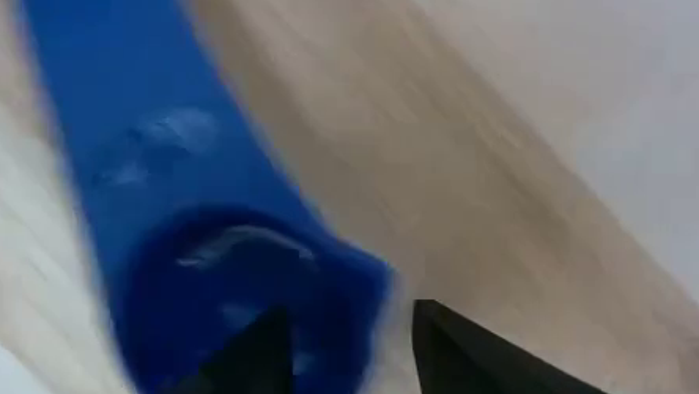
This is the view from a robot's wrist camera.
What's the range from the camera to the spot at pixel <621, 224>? Approx. 10.1 cm
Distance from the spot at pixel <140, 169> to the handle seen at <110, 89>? Approx. 1.7 cm
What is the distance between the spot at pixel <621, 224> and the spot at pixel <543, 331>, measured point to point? Approx. 2.6 cm
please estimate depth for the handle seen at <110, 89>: Approx. 10.3 cm
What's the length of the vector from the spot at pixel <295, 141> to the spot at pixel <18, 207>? Approx. 7.0 cm
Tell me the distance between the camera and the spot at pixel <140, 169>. Approx. 10.5 cm
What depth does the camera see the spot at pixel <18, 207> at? Approx. 11.4 cm
